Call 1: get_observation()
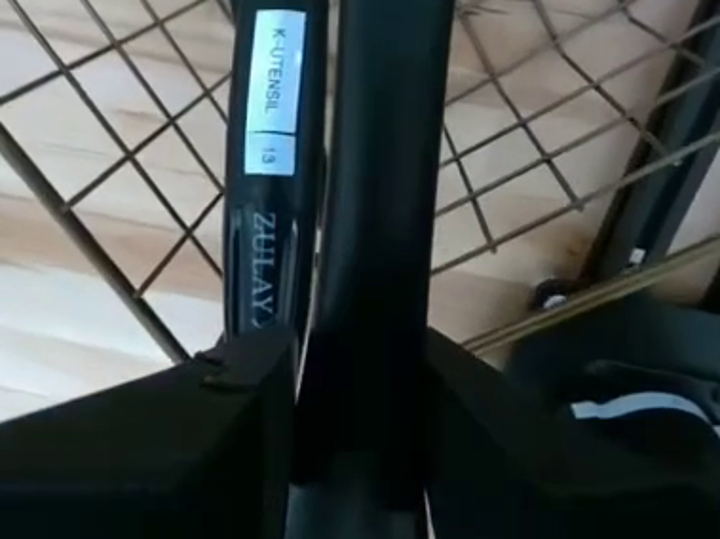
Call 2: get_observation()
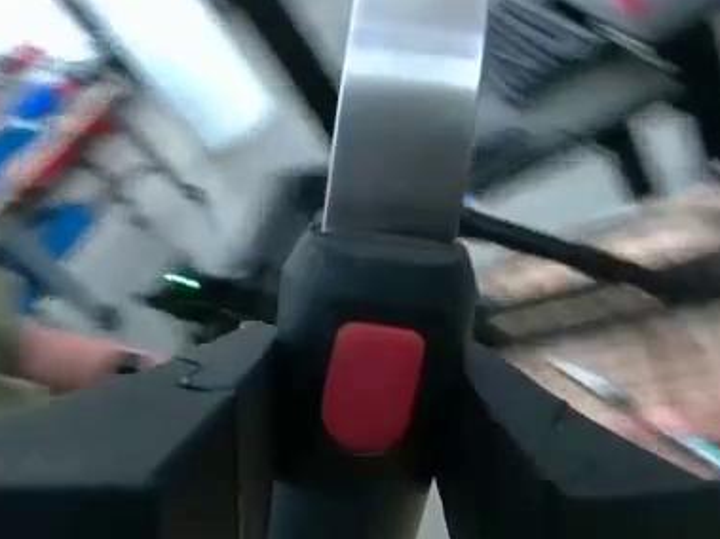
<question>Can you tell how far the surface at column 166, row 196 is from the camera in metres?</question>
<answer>4.525</answer>
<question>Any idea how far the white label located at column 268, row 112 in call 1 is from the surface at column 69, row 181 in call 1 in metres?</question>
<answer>0.174</answer>
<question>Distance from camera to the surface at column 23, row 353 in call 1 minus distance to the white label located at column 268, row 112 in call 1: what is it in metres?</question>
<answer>0.182</answer>
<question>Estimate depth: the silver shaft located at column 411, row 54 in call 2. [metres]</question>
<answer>0.091</answer>
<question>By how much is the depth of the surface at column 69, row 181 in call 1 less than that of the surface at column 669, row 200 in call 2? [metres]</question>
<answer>0.493</answer>
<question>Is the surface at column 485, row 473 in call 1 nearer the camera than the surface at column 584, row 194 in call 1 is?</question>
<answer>yep</answer>
